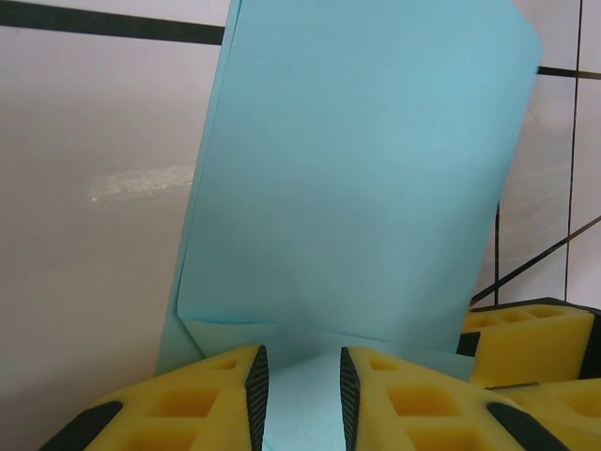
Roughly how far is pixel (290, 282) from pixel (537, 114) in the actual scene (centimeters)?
approx 16.9 cm
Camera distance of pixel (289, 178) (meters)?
About 0.096 m from the camera.
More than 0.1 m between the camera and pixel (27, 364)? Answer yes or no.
No.
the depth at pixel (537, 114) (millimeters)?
The camera is 188 mm from pixel (537, 114).
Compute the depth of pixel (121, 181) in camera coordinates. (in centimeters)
I'd estimate 7.2 cm.
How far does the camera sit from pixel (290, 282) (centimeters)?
Estimated at 9.9 cm.
